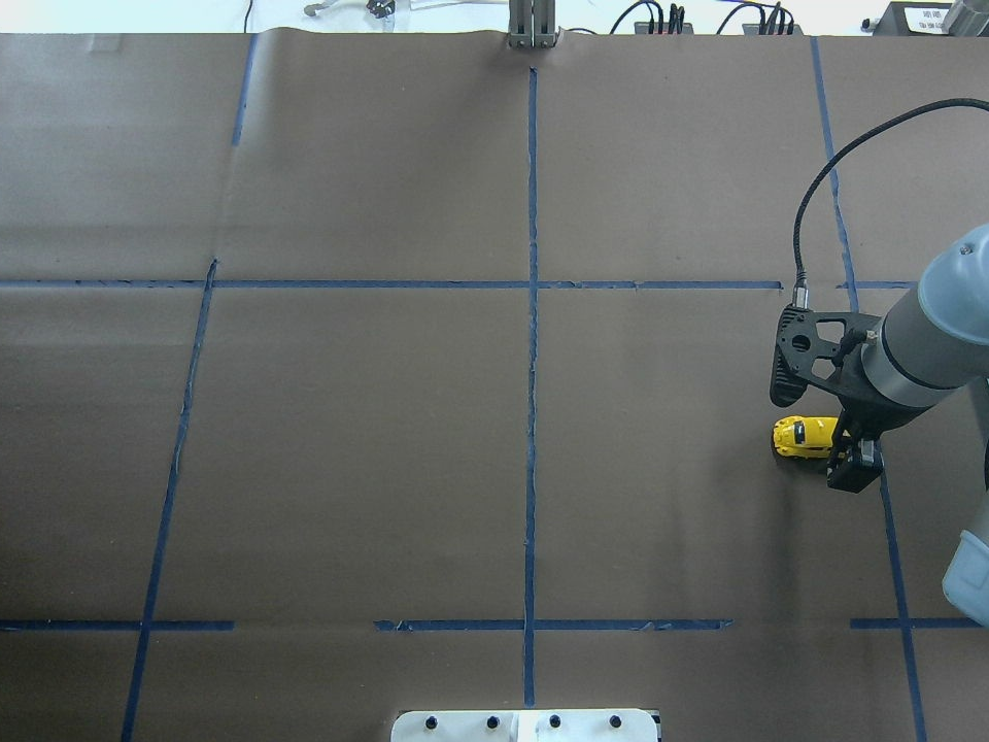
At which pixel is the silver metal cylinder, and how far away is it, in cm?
(963, 18), 107.9 cm
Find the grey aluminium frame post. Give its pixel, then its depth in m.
(532, 24), 0.991 m
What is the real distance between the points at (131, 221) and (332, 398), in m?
0.370
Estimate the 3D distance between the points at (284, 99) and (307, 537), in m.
0.596
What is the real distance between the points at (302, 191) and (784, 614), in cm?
77.5
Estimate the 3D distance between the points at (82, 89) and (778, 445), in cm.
103.2
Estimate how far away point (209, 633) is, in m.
0.751
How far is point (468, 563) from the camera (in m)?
0.782
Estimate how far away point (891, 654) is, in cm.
74.9
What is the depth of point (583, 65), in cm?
102.4
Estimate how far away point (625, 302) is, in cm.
89.2
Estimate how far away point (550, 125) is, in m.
0.983
